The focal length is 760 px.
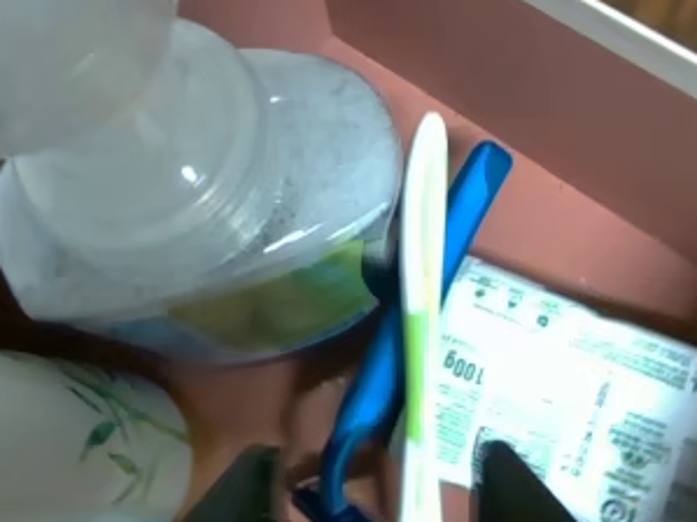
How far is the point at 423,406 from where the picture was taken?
0.187m

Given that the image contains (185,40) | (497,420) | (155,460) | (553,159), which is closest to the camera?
(185,40)

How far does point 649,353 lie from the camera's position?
192 millimetres

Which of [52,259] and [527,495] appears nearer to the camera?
[527,495]

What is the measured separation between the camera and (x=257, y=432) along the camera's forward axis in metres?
0.227

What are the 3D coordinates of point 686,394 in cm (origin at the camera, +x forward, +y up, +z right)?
(18.9, -3.3, 8.4)

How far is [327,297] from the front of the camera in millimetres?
167

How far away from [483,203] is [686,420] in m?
0.074

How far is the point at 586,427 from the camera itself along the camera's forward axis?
0.190 m

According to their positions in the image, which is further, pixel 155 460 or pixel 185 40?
pixel 155 460

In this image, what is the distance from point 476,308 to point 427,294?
1.8cm

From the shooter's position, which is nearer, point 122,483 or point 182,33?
point 182,33

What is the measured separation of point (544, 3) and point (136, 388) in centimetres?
12.4

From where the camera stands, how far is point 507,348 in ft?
0.640

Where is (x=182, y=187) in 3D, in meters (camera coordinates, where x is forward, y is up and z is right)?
(0.115, 0.011, -0.025)

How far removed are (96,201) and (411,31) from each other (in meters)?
0.125

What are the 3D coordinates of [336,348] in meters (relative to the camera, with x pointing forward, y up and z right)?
(0.229, -0.026, -0.003)

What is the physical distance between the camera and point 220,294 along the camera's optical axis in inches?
5.45

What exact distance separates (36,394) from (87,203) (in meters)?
0.038

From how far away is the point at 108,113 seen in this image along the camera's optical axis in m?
0.095

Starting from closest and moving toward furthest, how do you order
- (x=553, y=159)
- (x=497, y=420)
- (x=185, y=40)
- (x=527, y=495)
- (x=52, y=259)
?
(x=527, y=495)
(x=185, y=40)
(x=52, y=259)
(x=497, y=420)
(x=553, y=159)

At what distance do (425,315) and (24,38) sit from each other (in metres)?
0.125

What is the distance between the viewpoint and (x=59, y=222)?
0.116 m
